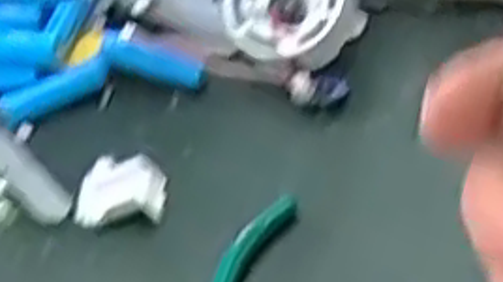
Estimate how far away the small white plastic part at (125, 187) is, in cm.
45.9
